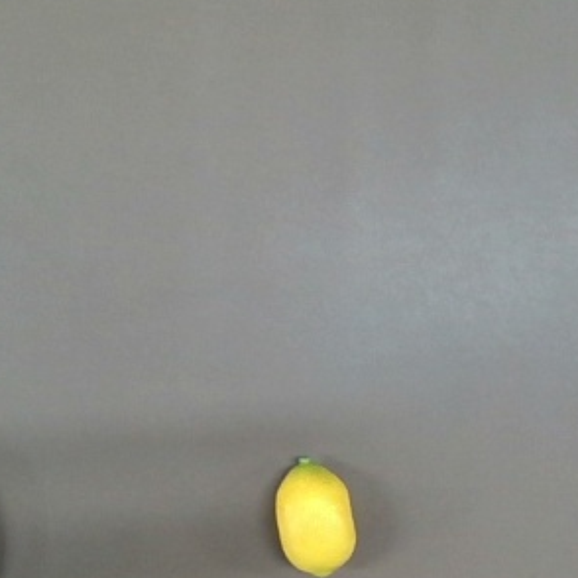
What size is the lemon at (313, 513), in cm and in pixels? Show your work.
True size ≈ 9.2 cm
Endpoints: (304, 458), (325, 576)
Size in the image = √((325 - 304)² + (576 - 458)²) = 120 px
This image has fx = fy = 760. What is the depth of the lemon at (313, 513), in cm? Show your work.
Depth = focal length · true size / size in the image = 760 · 9.2 / 120 = 58.3 cm
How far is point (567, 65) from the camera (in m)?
0.604
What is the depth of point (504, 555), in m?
0.628
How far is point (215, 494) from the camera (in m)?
0.625
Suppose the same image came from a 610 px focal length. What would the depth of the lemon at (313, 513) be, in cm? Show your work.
Depth = focal length · true size / size in the image = 610 · 9.2 / 120 = 46.8 cm
